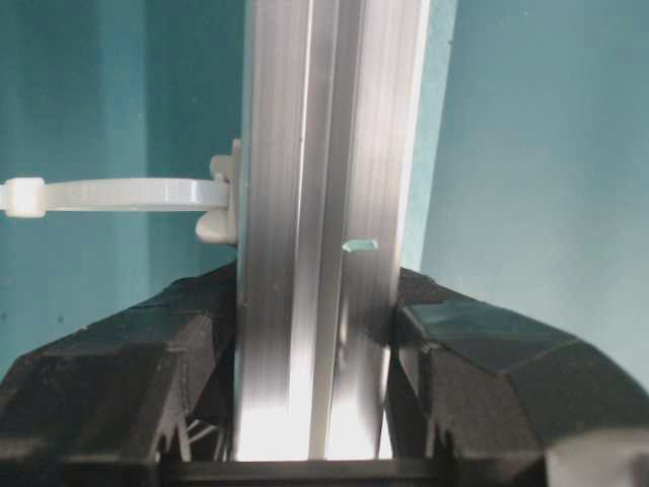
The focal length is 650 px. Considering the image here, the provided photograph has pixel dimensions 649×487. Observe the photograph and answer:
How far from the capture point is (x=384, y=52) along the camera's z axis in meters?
0.108

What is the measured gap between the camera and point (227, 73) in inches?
8.46

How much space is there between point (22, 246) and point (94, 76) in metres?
0.068

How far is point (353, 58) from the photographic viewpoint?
0.108 meters

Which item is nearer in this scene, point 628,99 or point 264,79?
point 264,79

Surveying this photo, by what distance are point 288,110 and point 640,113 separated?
0.526 ft

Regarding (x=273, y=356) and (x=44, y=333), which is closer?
(x=273, y=356)

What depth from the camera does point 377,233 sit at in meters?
0.114

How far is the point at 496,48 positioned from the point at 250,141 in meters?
0.134

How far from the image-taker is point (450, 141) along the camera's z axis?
8.78 inches

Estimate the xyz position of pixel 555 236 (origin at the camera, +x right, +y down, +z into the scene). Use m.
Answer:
(0.087, -0.001, 0.232)

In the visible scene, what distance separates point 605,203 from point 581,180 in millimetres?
13

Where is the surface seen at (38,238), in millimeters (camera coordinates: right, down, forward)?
(-100, 0, 234)

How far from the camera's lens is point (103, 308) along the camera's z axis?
0.793 feet

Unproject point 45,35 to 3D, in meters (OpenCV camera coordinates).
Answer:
(-0.088, -0.067, 0.211)

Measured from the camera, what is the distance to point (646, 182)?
22.5 cm

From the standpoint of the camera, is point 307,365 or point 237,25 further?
point 237,25

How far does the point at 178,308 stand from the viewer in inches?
4.14

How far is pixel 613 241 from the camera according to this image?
0.232 metres

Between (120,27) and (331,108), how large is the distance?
129 millimetres

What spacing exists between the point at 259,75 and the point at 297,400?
5.9 cm
